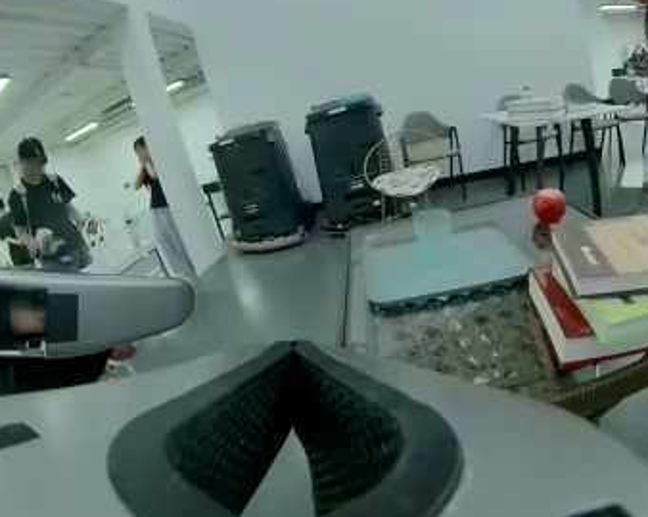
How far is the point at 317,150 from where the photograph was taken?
6.799 feet

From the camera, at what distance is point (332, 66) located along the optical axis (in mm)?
2331

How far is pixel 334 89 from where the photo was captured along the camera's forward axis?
2.43 metres

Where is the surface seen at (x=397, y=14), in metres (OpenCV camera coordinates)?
(0.739, -2.163, 2.032)

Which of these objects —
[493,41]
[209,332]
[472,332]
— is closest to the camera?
[472,332]

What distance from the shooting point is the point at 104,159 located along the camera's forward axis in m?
5.05

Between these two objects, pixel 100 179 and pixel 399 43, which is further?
pixel 100 179

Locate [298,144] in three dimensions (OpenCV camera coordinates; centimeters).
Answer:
(-24.8, -113.6, 273.0)

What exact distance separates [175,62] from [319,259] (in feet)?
13.45

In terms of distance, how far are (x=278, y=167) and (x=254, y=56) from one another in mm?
1302

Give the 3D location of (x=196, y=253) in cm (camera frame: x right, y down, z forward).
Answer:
(-110.8, -1.7, 239.4)

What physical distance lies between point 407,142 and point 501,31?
4.762 ft

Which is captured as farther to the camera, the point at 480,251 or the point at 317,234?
the point at 317,234

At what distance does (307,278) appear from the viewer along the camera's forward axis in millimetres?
1974

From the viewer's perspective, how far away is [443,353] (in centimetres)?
42.0

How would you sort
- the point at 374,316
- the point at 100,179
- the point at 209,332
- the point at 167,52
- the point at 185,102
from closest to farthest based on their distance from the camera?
the point at 374,316
the point at 209,332
the point at 167,52
the point at 185,102
the point at 100,179

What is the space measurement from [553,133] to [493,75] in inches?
30.21

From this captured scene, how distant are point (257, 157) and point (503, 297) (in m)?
2.01

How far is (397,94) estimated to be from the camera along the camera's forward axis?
2.39 meters

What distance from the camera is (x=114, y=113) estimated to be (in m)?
4.31

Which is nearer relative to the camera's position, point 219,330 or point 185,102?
point 219,330

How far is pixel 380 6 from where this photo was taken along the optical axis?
201.1 cm

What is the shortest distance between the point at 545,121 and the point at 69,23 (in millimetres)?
3854
